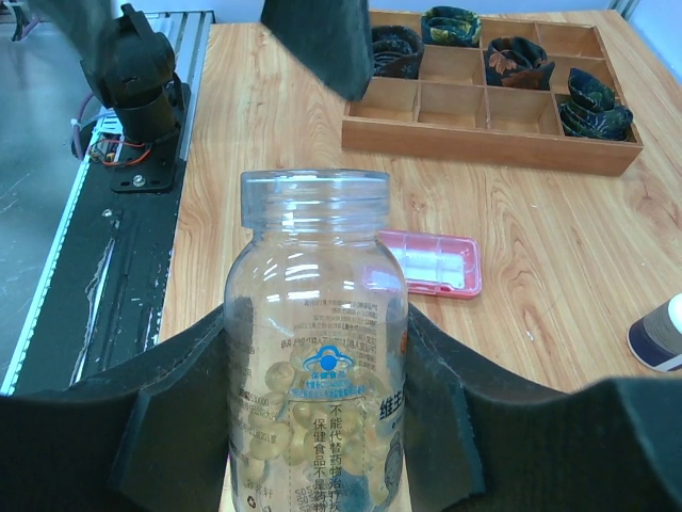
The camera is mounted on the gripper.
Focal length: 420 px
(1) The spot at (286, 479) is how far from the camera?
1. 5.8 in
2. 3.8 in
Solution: 2. 3.8 in
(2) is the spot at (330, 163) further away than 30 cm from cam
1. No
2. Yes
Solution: 2. Yes
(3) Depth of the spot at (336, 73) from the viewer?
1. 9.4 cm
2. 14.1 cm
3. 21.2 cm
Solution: 2. 14.1 cm
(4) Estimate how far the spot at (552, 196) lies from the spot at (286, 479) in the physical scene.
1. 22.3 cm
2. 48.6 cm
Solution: 2. 48.6 cm
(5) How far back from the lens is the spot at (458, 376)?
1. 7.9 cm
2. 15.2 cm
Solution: 1. 7.9 cm
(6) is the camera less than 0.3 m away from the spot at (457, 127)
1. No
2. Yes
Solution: 1. No
